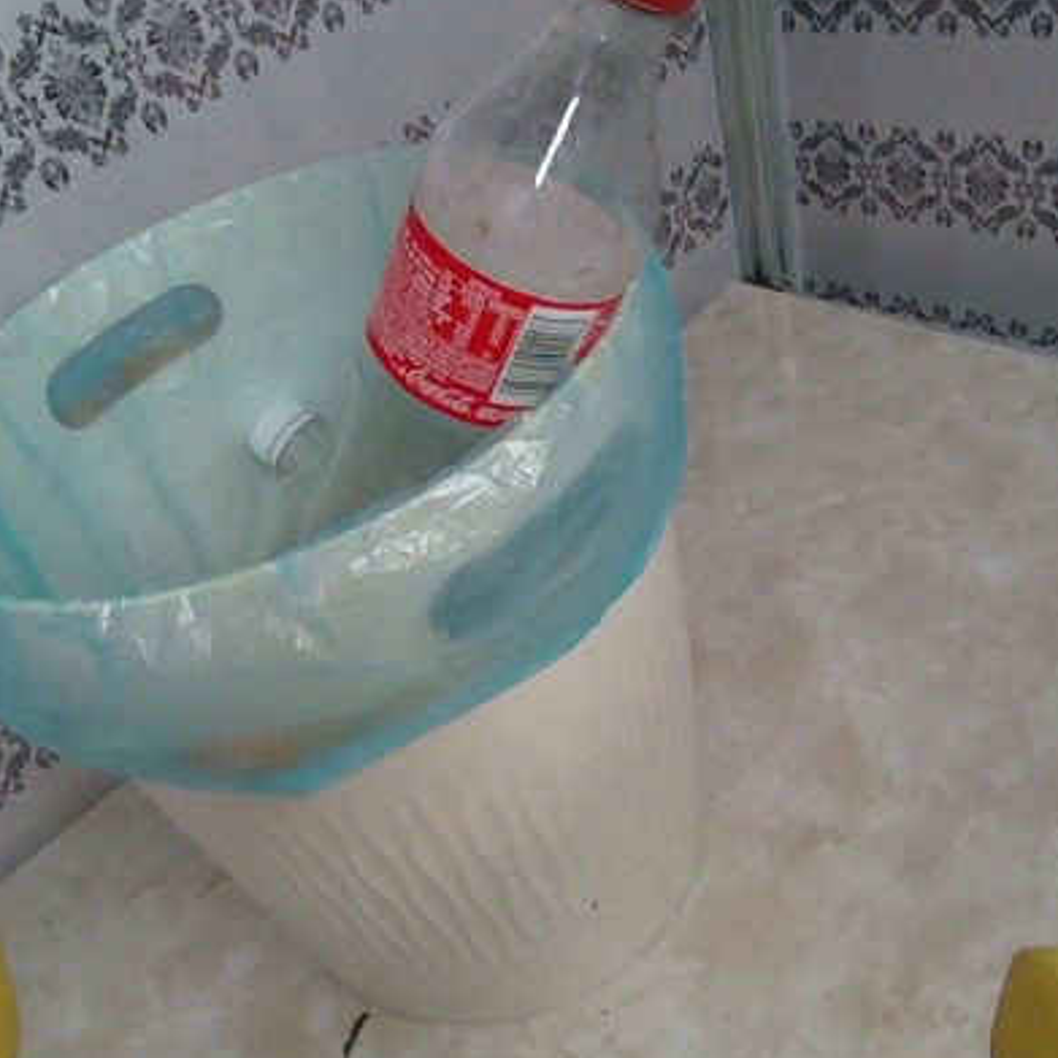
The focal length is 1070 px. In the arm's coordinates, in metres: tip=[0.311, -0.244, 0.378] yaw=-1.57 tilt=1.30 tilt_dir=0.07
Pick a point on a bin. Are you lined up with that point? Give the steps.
Bin: pixel (415, 718)
Where the gripper would land if lowered vertically: below the picture
Offset right in the picture: about -0.056 m
Offset up in the picture: about 0.149 m
Picture right, in the arm's axes = (cos(yaw), sin(yaw)) = (cos(-1.57), sin(-1.57)) = (0.001, -1.000)
Picture up, in the arm's axes = (-sin(yaw), cos(yaw)) = (1.000, 0.001)
Move = offset right * picture right + offset up * picture up = -0.056 * (0.001, -1.000) + 0.149 * (1.000, 0.001) = (0.149, 0.056) m
Target = tip + move = (0.311, -0.244) + (0.149, 0.056) = (0.460, -0.188) m
Distance to move = sqrt(0.149^2 + 0.056^2) = 0.159 m
Lined up (within 0.02 m)? 0.159 >= 0.02, so no
